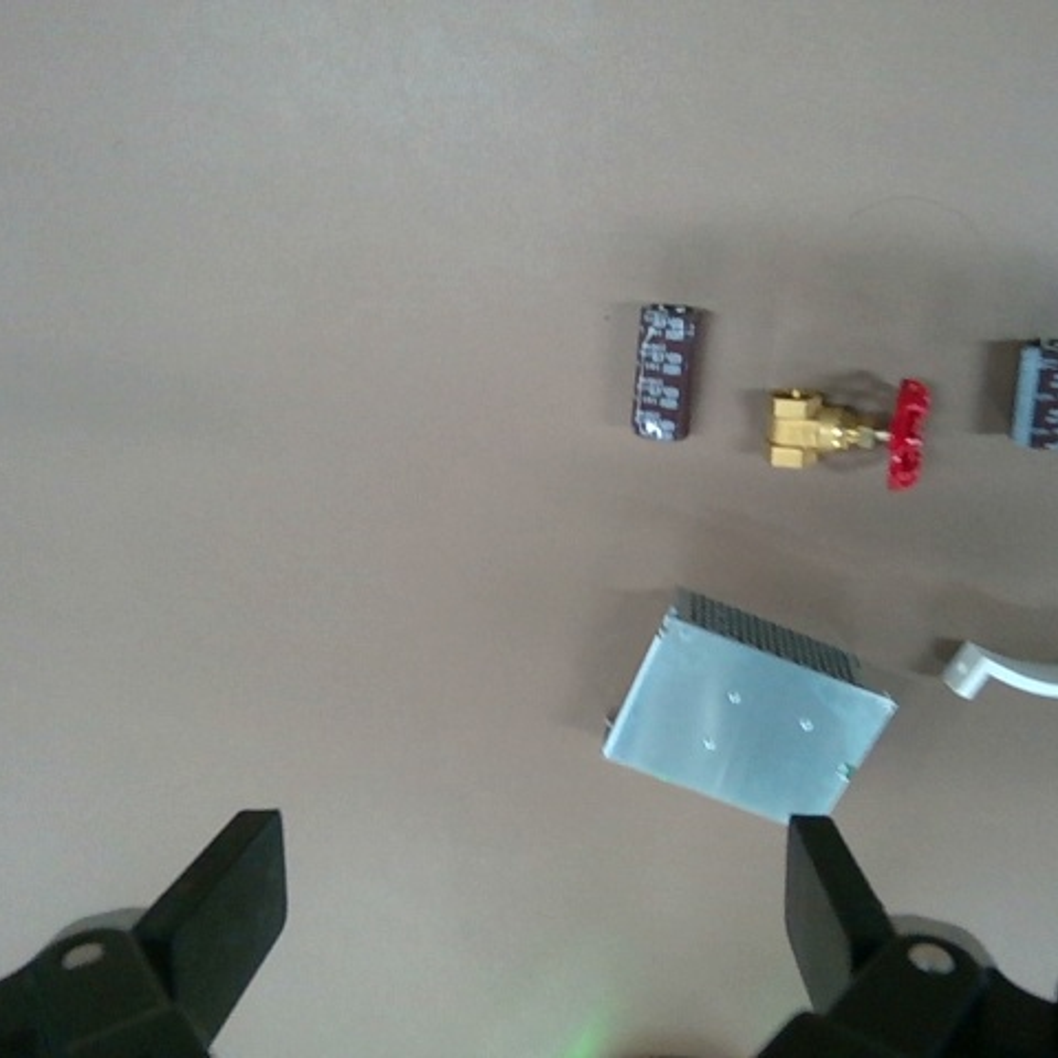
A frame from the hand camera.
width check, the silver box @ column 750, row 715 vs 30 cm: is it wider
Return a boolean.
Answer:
false
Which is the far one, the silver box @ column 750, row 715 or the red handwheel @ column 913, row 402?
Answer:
The silver box lies farther out.
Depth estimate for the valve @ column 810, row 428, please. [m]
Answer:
About 0.405 m.
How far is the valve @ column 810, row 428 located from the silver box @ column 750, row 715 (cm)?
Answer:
That's roughly 15.7 cm.
